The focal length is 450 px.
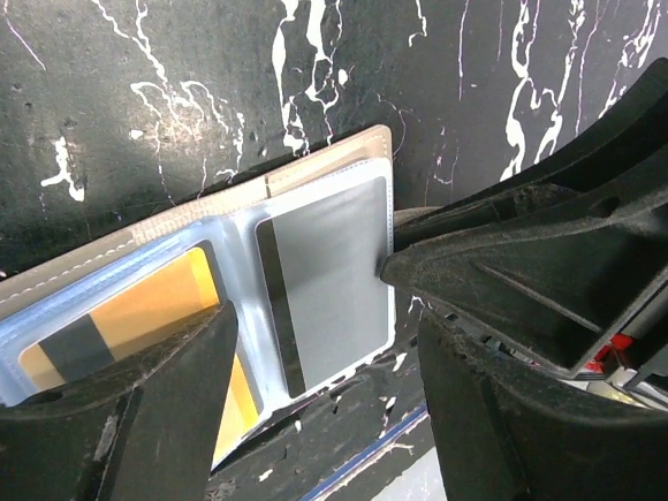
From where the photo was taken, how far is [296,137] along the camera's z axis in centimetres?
15.2

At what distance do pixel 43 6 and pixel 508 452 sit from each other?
0.125 meters

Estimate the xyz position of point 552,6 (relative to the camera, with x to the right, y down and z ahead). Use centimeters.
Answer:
(10.6, -11.9, 22.1)

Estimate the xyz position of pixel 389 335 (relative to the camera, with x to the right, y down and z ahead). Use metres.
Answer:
(0.026, 0.039, 0.209)

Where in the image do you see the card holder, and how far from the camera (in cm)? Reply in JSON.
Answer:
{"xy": [314, 171], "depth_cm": 15.5}

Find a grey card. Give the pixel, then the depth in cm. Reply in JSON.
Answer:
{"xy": [333, 280], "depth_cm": 17.1}

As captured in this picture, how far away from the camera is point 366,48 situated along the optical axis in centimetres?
15.7

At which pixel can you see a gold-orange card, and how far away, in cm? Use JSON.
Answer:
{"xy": [159, 309], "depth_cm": 12.8}

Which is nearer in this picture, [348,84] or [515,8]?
[348,84]

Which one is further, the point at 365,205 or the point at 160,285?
the point at 365,205

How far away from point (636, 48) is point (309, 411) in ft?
1.048

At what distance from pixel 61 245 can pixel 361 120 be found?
0.350 ft

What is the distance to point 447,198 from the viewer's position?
22.5cm

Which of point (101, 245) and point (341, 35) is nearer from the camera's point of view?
point (101, 245)

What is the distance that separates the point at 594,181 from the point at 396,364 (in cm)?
14.4

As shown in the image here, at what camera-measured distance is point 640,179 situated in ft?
0.434

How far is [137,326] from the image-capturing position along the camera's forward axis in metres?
0.124

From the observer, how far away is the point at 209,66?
123 mm

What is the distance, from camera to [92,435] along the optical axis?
0.061m

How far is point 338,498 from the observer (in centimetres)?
26.9
